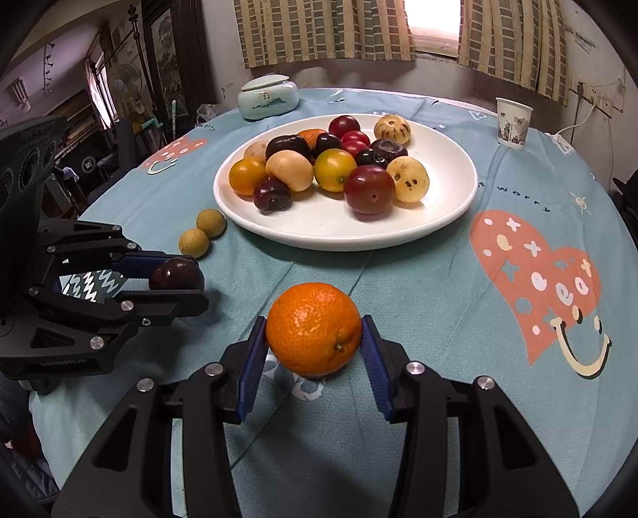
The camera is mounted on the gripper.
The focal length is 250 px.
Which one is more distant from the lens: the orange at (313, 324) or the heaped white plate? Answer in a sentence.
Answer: Of the orange at (313, 324) and the heaped white plate, the one farther from the camera is the heaped white plate.
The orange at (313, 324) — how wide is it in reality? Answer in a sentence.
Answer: A gripper closing on the orange at (313, 324) needs an opening of about 1.7 in.
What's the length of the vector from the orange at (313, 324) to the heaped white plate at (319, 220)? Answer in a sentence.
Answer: The orange at (313, 324) and the heaped white plate at (319, 220) sit about 4.4 in from each other.
